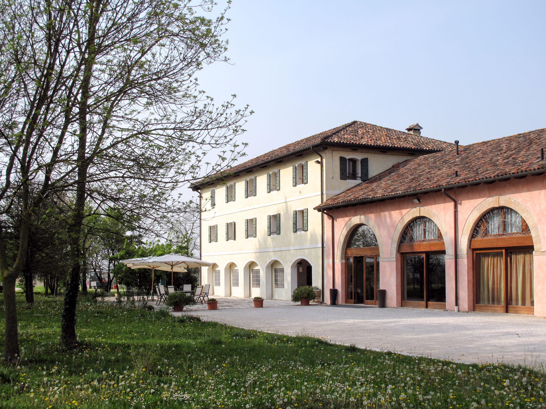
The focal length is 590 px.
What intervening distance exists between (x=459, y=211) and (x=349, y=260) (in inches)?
281

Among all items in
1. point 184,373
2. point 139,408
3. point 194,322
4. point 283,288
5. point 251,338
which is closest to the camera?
point 139,408

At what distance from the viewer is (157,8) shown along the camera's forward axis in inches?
350

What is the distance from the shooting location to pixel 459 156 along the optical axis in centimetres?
2484

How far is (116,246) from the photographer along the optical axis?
12109mm

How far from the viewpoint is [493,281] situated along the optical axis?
65.2 feet

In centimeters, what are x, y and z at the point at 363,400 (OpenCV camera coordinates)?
(94, 205, 614)

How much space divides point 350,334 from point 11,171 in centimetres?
855

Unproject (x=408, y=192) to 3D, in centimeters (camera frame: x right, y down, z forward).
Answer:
(513, -44, 2231)

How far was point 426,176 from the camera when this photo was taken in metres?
23.7

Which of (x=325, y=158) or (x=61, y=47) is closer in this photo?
(x=61, y=47)

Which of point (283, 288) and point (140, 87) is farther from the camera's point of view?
point (283, 288)

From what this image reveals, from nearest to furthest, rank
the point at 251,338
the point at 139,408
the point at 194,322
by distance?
1. the point at 139,408
2. the point at 251,338
3. the point at 194,322

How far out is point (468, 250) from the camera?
807 inches

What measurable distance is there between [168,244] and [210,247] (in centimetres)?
3258

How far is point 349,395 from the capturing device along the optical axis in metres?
6.46

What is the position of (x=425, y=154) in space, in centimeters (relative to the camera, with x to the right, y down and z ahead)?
(801, -263, 3078)

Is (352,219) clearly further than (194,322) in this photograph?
Yes

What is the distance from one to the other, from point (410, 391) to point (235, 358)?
3.43 metres

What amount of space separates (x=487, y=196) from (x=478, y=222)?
3.46ft

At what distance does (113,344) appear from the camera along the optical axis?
10688 mm

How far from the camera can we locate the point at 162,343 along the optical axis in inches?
435

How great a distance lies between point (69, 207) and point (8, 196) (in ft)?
3.72
